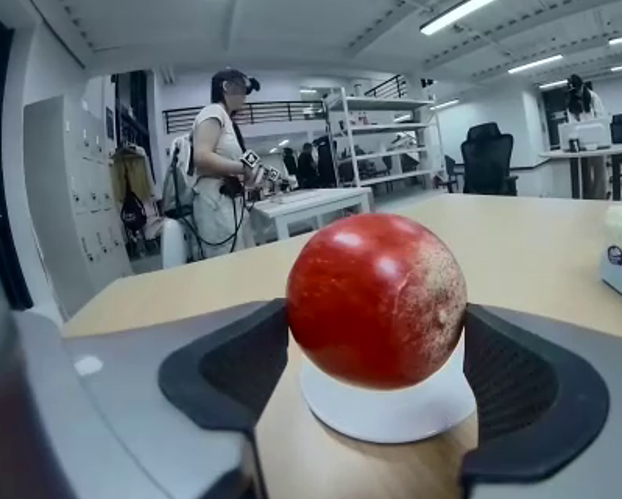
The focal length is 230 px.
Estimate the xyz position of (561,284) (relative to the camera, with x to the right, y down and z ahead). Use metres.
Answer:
(0.247, 0.054, 0.160)

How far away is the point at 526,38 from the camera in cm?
183.6

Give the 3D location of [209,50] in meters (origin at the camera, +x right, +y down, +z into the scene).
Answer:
(-1.546, -2.494, 2.478)

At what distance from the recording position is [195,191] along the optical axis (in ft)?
3.531

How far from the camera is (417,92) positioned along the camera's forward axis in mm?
3532

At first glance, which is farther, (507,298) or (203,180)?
(203,180)

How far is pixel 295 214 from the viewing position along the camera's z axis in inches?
45.69

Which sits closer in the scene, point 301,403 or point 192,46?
point 301,403

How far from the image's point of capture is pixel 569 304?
0.136 metres

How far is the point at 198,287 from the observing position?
43.4cm

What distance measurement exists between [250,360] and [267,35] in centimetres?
371.0

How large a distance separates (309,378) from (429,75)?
5.325 m

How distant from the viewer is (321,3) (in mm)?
1817

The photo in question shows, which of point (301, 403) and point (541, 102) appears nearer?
point (301, 403)

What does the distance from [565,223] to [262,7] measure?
10.551ft

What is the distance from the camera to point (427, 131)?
3533mm

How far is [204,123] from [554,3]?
4480mm

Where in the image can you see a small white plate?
(387, 412)

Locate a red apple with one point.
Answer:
(378,300)
